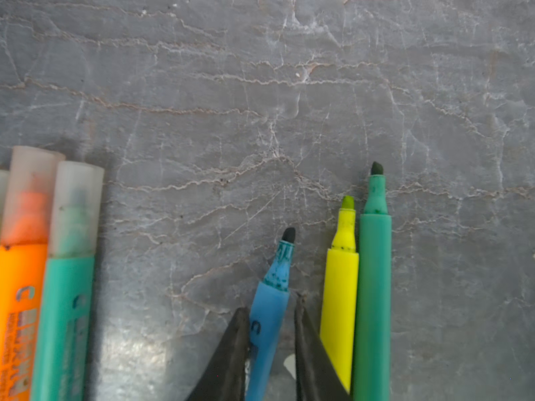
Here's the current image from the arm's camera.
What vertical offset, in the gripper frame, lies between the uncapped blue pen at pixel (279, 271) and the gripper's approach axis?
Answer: Looking through the wrist camera, the vertical separation between the gripper's forward line and the uncapped blue pen is 0.013 meters up.
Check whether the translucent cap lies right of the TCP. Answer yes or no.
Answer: No
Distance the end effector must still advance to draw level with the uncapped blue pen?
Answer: Moving straight along its axis, the tool tip reaches the level of the uncapped blue pen after 0.014 meters.
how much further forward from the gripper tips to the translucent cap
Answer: Along the tool axis, the translucent cap sits beyond the tool tip by 0.017 meters.
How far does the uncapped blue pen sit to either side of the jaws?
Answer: Seen from the wrist camera, the uncapped blue pen is offset from the fingertips by 0.006 meters right.
